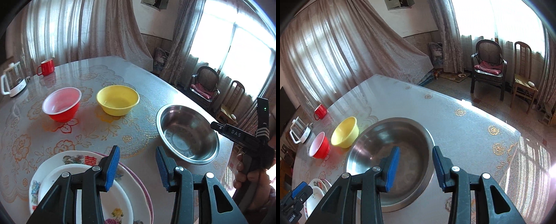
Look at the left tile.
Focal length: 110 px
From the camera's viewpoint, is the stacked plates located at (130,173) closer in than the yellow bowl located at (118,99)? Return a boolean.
True
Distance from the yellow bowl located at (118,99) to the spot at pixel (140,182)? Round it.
10 inches
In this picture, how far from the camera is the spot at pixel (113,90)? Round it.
12 inches
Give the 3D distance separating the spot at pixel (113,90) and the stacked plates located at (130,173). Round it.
10 inches
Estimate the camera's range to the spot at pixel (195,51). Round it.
64 inches
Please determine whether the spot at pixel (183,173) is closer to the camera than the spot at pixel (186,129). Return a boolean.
True
